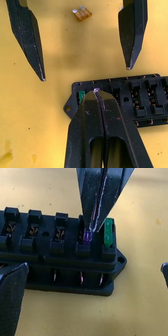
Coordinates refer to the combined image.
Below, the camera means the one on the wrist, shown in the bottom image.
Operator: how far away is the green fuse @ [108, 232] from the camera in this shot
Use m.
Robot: 0.121
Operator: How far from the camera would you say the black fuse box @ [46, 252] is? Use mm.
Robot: 116
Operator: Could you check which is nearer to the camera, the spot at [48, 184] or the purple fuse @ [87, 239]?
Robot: purple fuse @ [87, 239]
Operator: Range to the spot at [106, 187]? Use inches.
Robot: 3.5
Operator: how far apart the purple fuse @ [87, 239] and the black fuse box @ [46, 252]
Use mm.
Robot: 25
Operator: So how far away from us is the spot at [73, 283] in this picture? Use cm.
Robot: 12.7
